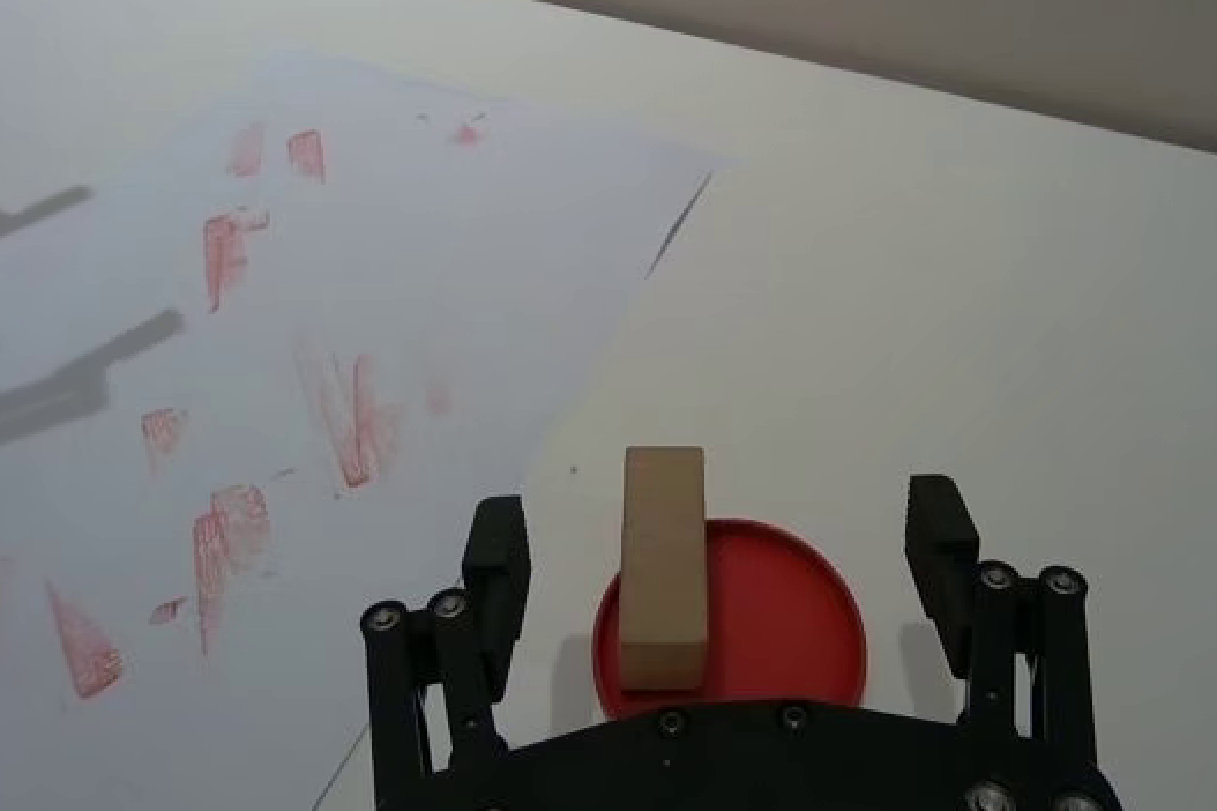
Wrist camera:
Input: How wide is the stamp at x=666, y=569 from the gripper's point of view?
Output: 0.019 m.
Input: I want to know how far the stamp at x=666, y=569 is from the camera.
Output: 0.200 m.
